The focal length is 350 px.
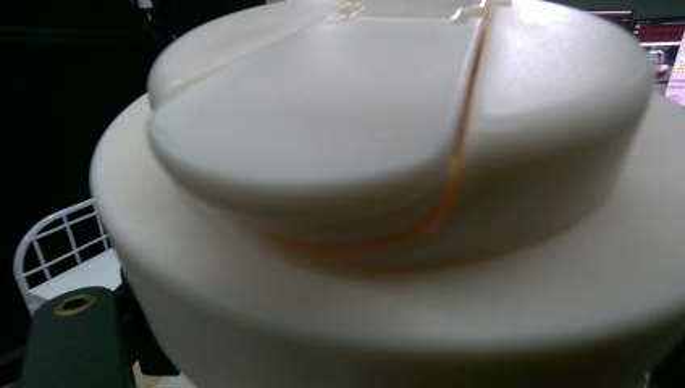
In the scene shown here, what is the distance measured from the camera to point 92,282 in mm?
284

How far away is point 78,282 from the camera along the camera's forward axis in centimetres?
28.5

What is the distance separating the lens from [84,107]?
997 mm

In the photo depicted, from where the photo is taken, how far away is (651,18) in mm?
1418
